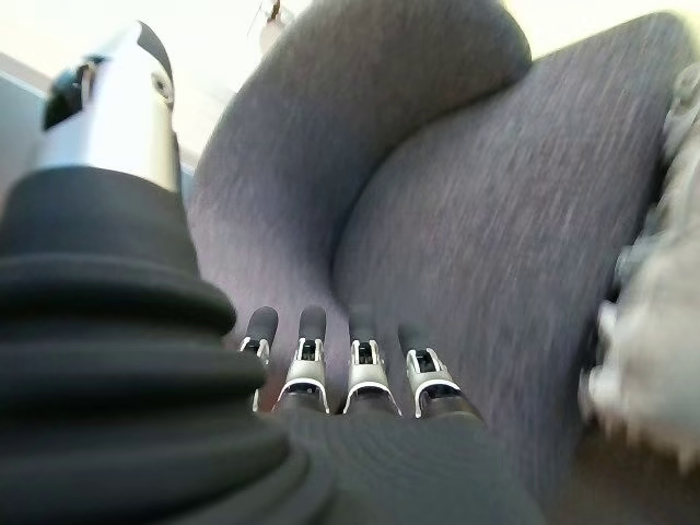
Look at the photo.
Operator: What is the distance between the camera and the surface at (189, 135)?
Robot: 155.7 cm
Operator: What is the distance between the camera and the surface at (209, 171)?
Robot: 76.0 cm
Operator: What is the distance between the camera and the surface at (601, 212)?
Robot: 36.0 cm
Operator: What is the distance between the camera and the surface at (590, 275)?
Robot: 34.9 cm
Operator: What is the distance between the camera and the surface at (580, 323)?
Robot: 34.3 cm
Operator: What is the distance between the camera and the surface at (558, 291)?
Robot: 35.1 cm
